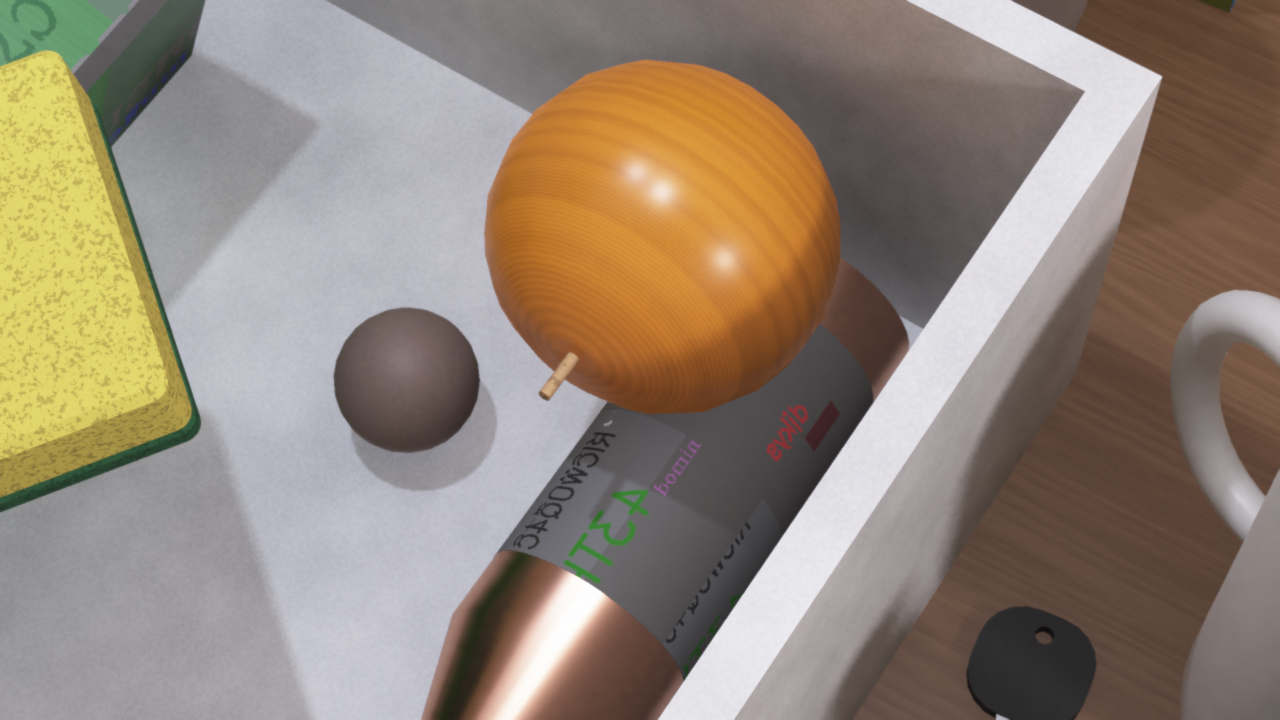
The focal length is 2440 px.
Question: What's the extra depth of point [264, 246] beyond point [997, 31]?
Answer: 11.9 centimetres

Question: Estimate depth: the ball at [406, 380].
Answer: 51.8 centimetres

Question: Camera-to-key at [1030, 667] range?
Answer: 51.6 centimetres

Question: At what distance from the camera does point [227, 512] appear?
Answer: 53.8 centimetres

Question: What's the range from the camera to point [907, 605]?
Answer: 50.1 centimetres

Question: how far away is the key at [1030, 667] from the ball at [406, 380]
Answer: 14.5 centimetres

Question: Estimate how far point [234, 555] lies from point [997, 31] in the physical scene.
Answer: 20.4 centimetres

